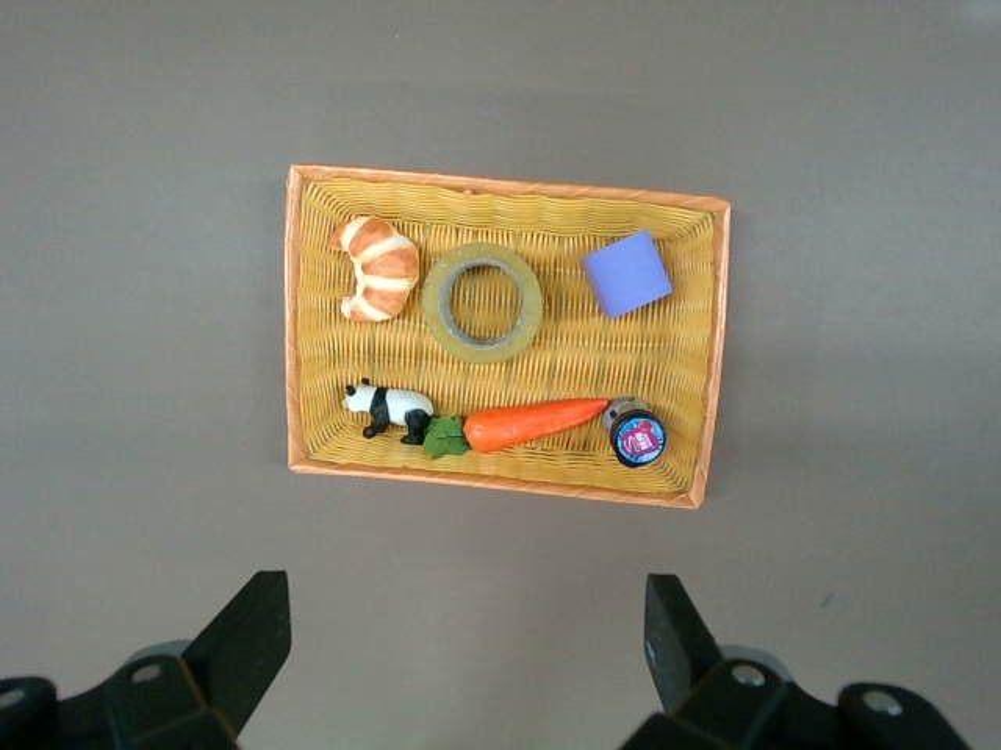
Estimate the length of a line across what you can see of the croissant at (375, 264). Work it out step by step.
Real size ≈ 9.7 cm
Edges: (367, 216), (386, 319)
Size in pixels = sqrt((386 - 367)^2 + (319 - 216)^2) = 105 px
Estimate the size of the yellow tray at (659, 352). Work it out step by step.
Real size ≈ 40.2 cm
Edges: (286, 319), (721, 353)
Size in pixels = sqrt((721 - 286)^2 + (353 - 319)^2) = 436 px
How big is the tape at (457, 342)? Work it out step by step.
Real size ≈ 11.3 cm
Edges: (482, 242), (482, 363)
Size in pixels = 363 - 242 = 121 px
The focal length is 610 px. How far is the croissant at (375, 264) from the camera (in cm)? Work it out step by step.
Distance = focal length * real size / size in pixels = 610 * 9.7 / 105 = 56.4 cm
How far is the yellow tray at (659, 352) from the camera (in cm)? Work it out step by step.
Distance = focal length * real size / size in pixels = 610 * 40.2 / 436 = 56.2 cm
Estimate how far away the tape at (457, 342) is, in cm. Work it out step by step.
Distance = focal length * real size / size in pixels = 610 * 11.3 / 121 = 57.0 cm
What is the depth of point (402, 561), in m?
0.654
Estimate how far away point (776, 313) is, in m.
0.605
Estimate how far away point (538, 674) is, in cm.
66.5
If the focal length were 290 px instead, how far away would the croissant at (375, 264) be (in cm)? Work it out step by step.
Distance = focal length * real size / size in pixels = 290 * 9.7 / 105 = 26.8 cm
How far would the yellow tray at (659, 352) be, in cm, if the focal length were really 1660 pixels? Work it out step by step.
Distance = focal length * real size / size in pixels = 1660 * 40.2 / 436 = 153.1 cm
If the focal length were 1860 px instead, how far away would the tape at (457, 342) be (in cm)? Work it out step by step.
Distance = focal length * real size / size in pixels = 1860 * 11.3 / 121 = 173.7 cm
